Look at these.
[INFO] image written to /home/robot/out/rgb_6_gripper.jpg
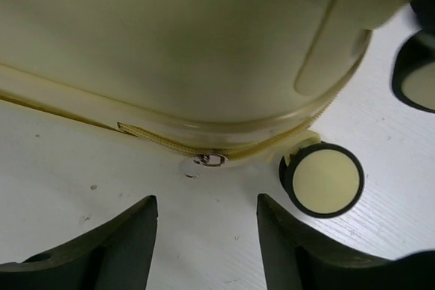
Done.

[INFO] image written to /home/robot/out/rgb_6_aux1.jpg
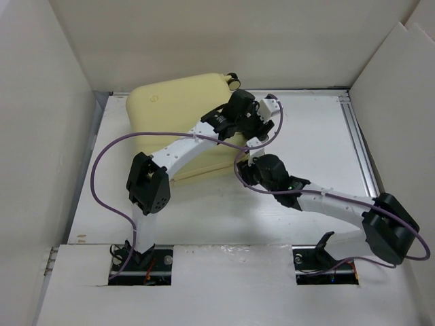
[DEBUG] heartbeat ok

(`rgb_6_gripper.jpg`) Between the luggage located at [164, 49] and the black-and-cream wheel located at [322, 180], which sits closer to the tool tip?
luggage
